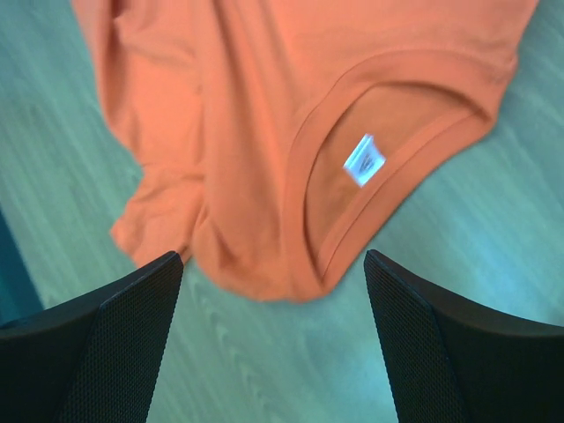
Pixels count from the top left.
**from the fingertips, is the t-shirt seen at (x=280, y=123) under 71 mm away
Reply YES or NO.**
NO

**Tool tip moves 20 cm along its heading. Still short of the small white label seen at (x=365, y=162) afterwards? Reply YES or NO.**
NO

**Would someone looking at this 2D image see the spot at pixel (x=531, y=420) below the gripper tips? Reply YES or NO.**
YES

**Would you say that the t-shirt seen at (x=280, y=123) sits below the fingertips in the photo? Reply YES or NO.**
NO

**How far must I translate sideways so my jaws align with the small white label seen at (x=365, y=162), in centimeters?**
6.5 to the right

